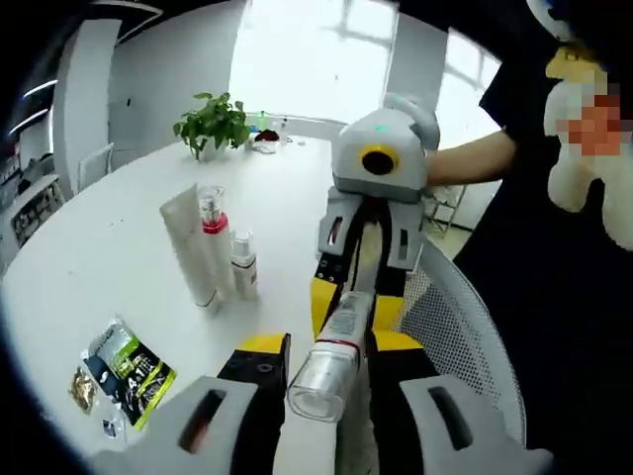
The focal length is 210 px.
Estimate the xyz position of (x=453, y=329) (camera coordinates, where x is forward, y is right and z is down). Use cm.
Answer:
(18.2, 14.7, 10.2)

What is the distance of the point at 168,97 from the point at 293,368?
316.2 cm

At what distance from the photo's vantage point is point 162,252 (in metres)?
0.34

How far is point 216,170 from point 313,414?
898mm

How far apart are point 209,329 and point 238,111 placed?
38.47 inches

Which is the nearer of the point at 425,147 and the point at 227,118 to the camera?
the point at 425,147

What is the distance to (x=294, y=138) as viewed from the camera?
1714 mm

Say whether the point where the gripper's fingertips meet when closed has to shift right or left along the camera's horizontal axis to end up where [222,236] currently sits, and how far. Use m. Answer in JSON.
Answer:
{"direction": "left", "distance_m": 0.129}

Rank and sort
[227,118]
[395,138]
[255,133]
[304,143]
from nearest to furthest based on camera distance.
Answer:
[395,138], [227,118], [255,133], [304,143]

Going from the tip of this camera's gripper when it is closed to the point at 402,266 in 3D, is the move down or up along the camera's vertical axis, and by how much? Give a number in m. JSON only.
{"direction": "up", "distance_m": 0.028}

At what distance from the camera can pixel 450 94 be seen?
1783mm

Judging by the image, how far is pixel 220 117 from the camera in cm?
74.5

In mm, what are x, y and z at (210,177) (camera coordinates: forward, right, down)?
(696, -423, -227)

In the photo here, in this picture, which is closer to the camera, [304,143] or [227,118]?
[227,118]

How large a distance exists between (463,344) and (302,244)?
366 millimetres

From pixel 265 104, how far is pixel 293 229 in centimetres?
222.5

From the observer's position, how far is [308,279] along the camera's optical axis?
375 mm

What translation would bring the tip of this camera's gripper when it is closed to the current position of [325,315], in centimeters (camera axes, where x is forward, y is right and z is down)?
(2.3, 0.6, 0.7)

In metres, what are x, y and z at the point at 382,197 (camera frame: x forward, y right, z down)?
(0.175, 0.053, -0.035)

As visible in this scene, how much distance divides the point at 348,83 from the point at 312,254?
91.31 inches

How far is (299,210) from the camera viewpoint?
0.59 meters

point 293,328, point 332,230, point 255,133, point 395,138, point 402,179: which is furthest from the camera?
point 255,133

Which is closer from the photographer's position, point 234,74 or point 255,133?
point 255,133

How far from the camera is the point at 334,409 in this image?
7.3cm

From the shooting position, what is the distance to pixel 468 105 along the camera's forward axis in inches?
71.43

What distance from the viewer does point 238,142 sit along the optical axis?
93.4cm

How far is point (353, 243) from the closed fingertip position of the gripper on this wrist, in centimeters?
8.4
